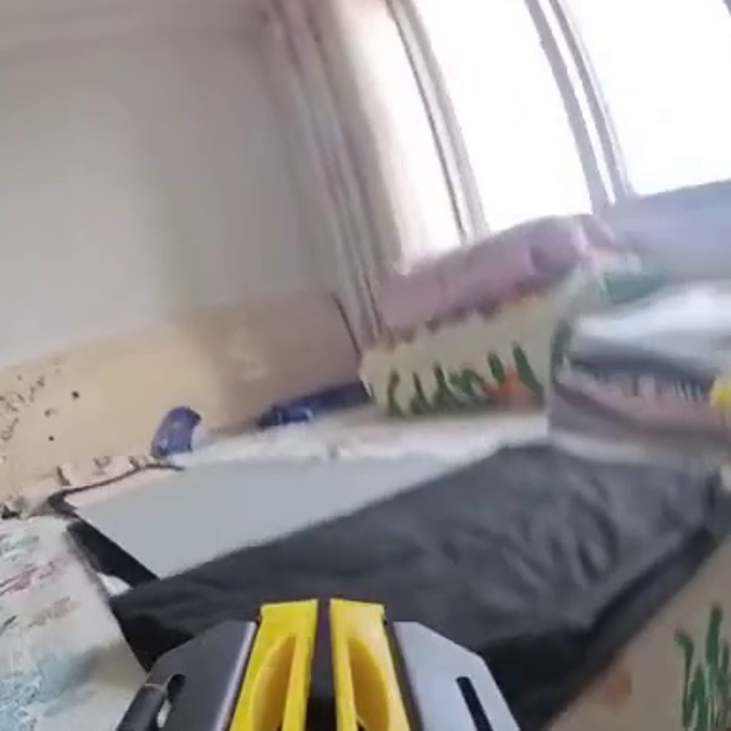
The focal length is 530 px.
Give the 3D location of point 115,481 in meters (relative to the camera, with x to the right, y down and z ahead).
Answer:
(-1.666, 0.677, 3.288)

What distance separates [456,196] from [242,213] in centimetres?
182.9

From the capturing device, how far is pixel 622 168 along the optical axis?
327.4 cm

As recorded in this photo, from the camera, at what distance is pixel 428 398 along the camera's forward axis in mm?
2852

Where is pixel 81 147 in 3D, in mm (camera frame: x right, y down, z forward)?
(-2274, -2063, 4243)

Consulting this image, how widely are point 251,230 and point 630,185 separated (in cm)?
304.9

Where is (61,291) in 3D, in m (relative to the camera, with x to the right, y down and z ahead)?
(-2.353, -0.766, 3.993)

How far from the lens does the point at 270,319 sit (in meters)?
4.82

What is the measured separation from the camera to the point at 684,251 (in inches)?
106.30

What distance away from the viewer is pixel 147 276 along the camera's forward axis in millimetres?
4353

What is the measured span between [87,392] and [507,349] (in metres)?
3.16

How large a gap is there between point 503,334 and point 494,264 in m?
0.39

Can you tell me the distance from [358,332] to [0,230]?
3091 millimetres

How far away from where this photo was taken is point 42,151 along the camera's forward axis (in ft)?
13.40

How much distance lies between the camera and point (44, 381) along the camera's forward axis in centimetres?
379.3

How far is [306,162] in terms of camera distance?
4.92 meters

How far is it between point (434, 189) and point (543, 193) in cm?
85.4

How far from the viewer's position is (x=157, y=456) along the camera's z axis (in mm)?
3917
